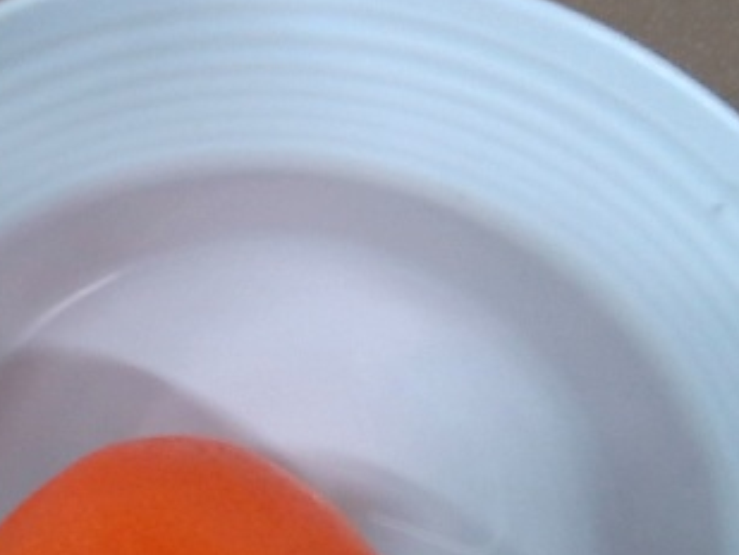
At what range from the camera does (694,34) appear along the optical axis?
166mm

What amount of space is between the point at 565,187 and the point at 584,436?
0.045 m

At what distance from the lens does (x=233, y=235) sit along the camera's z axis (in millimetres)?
162

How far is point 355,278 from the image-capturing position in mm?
165

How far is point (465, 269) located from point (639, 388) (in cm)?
3.6

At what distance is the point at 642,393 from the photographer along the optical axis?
0.539ft

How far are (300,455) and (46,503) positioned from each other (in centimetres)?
5.3

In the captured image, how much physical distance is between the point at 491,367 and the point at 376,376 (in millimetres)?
20

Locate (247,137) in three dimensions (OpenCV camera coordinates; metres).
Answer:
(-0.021, -0.023, 0.156)

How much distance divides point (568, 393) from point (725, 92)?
0.057m

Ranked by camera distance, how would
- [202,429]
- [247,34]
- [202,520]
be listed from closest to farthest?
1. [202,520]
2. [247,34]
3. [202,429]

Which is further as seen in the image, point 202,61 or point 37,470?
point 37,470

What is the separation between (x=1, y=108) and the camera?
0.480 ft

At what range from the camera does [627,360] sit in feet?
0.534

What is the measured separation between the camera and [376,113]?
0.154m

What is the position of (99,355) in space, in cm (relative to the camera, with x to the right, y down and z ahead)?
(-5.0, 1.4, 16.5)

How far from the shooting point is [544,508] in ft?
0.571

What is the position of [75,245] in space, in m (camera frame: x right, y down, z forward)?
(-0.052, -0.006, 0.159)

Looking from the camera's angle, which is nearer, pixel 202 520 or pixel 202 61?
pixel 202 520

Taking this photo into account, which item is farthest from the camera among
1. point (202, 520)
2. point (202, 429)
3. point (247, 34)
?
point (202, 429)

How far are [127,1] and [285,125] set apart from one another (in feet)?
0.104

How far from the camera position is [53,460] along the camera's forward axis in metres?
0.169
